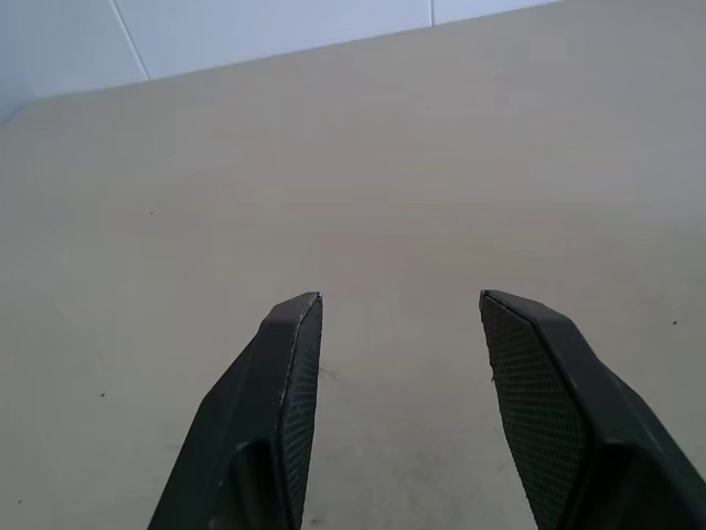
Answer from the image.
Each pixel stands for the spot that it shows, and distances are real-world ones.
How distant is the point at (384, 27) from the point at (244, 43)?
about 0.170 metres
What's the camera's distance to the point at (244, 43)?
about 0.525 metres
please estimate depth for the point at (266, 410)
about 0.063 metres
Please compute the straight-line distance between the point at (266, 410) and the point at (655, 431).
about 0.054 metres
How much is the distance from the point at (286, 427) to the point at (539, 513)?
about 0.046 metres
